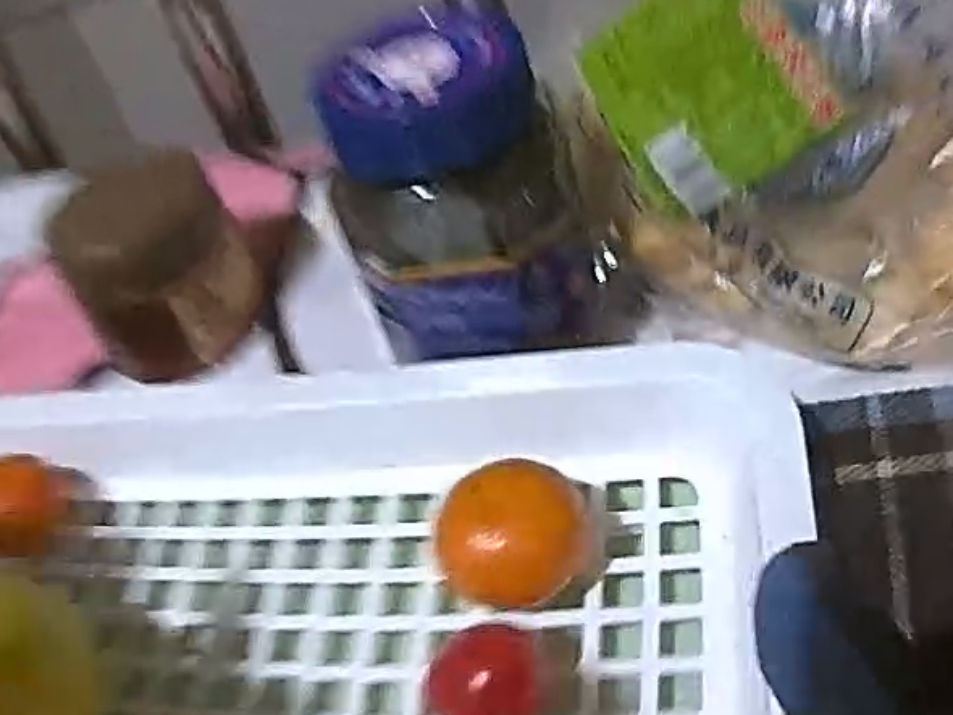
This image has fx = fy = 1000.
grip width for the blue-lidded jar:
6.5 cm
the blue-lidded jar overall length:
10.5 cm
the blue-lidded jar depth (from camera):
27.0 cm
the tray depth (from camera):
29.3 cm
